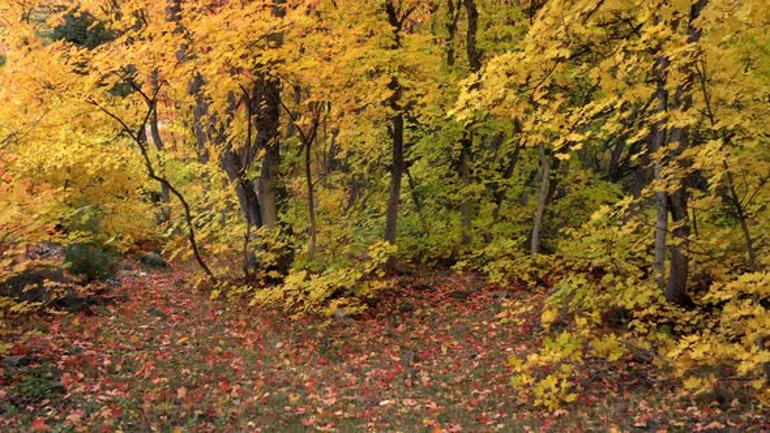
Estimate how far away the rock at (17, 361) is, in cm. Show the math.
Edges: (2, 362), (29, 359)
Real span ≈ 33.0 cm
Span in pixels = √((29 − 2)² + (362 − 359)²) = 27 px
Focal length ≈ 580 px
Depth = focal length × real span / span in pixels = 580 × 33.0 / 27 = 708.9 cm
